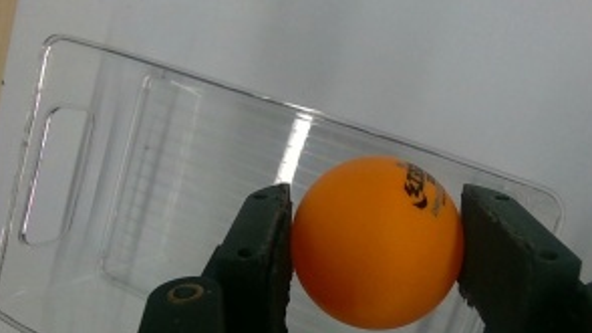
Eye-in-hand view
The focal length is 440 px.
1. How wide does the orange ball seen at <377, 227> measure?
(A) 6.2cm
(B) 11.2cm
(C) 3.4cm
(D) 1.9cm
C
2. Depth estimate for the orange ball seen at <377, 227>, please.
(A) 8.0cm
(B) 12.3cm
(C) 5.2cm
A
